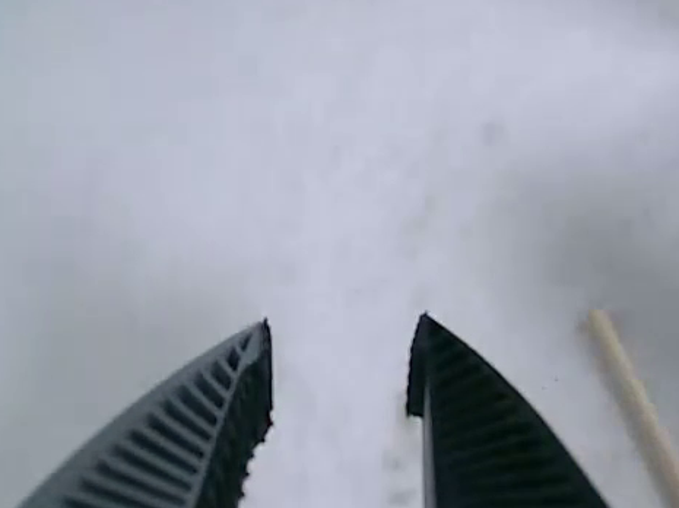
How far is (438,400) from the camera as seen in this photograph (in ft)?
0.356

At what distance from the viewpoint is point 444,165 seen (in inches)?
10.22

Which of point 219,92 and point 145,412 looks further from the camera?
point 219,92

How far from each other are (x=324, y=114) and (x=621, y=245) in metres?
0.125

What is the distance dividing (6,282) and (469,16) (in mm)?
225

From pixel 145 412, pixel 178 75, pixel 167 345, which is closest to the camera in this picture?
pixel 145 412

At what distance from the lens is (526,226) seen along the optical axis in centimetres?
24.6

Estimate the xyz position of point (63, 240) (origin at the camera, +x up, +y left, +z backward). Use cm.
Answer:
(0.6, 11.5, -27.0)

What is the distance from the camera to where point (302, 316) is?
245 millimetres

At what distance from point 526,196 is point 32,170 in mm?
209

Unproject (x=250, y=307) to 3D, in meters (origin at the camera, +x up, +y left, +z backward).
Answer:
(-0.020, 0.034, -0.249)

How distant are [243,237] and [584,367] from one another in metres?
0.132

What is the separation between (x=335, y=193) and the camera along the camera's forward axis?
10.29 inches

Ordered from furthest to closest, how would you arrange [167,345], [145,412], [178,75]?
[178,75] → [167,345] → [145,412]

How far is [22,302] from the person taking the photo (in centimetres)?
26.3

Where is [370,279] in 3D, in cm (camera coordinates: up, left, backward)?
(-0.9, -1.1, -24.7)

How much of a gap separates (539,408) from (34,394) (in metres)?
0.182

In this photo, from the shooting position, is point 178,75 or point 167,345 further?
point 178,75

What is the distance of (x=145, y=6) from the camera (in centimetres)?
31.0

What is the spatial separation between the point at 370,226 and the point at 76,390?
0.414ft

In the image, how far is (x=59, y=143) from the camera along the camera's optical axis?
11.33 inches

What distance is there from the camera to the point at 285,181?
26.6cm

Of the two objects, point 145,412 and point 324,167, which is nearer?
point 145,412
